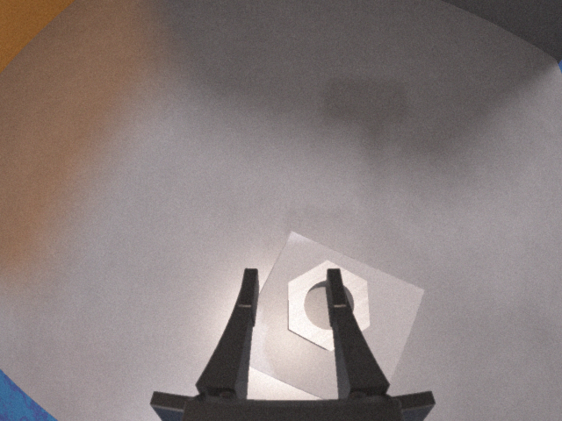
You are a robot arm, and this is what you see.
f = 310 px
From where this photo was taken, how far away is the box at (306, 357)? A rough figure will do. approximately 15 cm
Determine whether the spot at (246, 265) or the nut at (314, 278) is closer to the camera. the nut at (314, 278)
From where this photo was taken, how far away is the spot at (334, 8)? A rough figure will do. approximately 36 cm
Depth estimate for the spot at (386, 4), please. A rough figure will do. approximately 37 cm
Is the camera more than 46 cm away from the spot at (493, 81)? no
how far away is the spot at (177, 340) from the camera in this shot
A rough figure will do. approximately 20 cm
